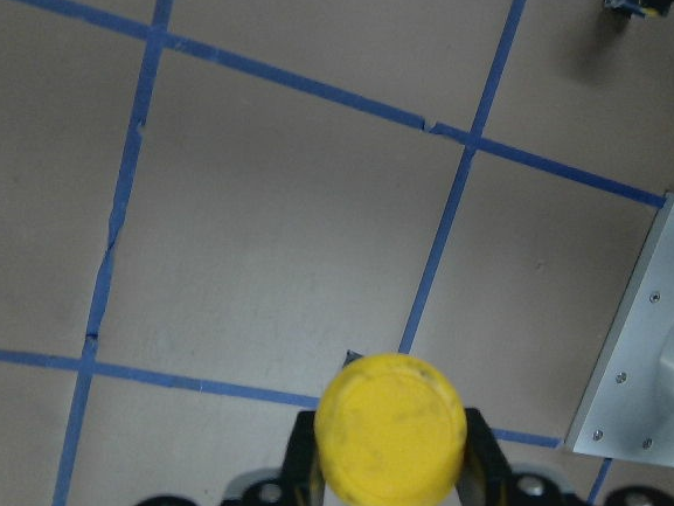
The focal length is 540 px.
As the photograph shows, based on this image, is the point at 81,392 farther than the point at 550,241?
No

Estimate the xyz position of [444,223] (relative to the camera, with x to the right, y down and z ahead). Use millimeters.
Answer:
(86, -23, 435)

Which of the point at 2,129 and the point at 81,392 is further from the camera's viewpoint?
the point at 81,392

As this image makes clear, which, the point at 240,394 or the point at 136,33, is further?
the point at 240,394

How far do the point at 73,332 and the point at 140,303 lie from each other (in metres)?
0.052

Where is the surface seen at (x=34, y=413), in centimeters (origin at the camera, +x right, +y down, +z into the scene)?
(-22.5, 11.9, 40.8)

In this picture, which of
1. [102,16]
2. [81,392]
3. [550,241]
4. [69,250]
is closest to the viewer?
[102,16]

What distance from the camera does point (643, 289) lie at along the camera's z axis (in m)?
0.478

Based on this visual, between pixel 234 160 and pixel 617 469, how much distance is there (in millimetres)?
479

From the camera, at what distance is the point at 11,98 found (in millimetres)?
351

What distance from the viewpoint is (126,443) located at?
1.410 feet

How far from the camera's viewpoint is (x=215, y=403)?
1.431 ft

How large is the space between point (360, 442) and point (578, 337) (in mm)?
416

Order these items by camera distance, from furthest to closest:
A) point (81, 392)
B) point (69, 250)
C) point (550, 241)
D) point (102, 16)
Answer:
point (550, 241)
point (81, 392)
point (69, 250)
point (102, 16)

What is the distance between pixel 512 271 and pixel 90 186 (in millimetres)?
335

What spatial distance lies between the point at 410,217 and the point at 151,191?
0.194m

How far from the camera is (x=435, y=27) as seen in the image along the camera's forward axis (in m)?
0.392

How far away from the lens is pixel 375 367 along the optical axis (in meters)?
0.143

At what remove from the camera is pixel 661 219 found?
18.44 inches

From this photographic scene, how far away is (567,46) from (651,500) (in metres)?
0.395

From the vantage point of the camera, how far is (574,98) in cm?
42.9

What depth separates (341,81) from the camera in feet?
1.277

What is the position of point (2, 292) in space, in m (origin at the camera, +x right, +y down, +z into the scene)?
(-0.233, 0.028, 0.381)
